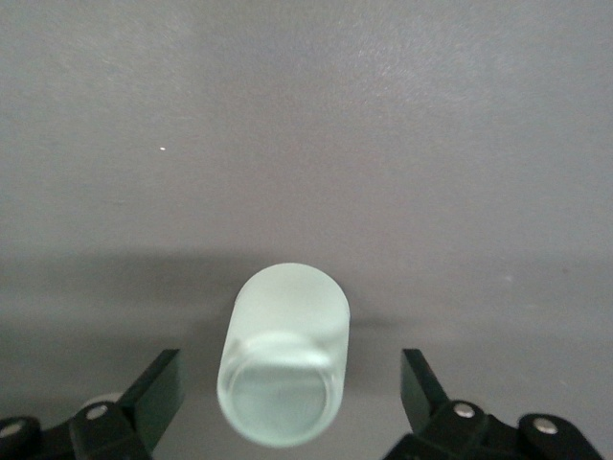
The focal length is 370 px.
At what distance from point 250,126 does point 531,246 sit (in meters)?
0.189

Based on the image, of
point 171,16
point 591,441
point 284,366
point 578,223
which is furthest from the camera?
point 591,441

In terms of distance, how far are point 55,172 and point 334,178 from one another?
0.171 m

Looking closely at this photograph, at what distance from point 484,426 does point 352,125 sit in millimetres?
169

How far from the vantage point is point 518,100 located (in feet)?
0.711

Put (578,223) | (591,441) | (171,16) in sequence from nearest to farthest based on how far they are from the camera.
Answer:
(171,16), (578,223), (591,441)

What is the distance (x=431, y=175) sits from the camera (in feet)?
0.736

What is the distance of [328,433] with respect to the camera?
0.836 ft

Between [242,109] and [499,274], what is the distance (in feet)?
0.621

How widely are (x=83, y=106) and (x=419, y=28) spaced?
0.201m

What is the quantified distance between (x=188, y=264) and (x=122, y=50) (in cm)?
13.1

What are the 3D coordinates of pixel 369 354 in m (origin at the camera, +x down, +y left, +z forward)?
(0.081, -0.040, 0.245)

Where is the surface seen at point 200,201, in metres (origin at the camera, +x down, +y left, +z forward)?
(-0.018, 0.066, 0.227)

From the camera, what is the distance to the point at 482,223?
230 mm

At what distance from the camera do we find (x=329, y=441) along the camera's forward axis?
0.256 m

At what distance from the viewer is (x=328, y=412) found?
0.499ft

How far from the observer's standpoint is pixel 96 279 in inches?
9.27

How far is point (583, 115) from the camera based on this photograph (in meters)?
0.218

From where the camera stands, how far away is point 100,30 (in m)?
0.210

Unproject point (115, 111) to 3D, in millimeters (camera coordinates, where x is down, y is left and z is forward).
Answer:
(-71, 115, 218)

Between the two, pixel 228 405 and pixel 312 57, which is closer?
pixel 228 405

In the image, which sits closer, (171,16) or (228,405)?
(228,405)
